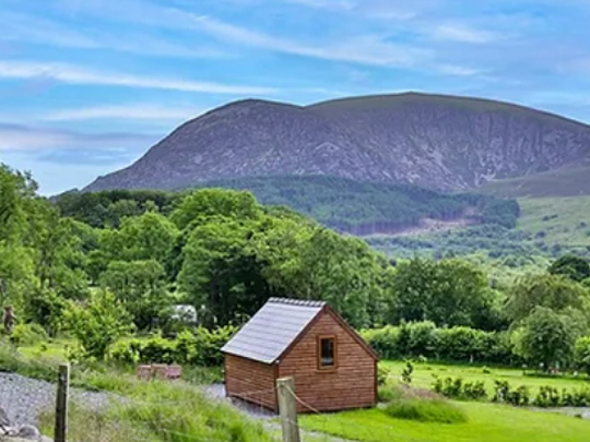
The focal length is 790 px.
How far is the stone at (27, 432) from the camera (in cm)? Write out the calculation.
Edge pixels: (9, 432), (41, 435)
Actual span: about 35.0 cm
Span in pixels = sqrt((41 - 9)^2 + (435 - 432)^2) = 32 px
Depth = focal length * actual span / span in pixels = 790 * 35.0 / 32 = 864.1 cm
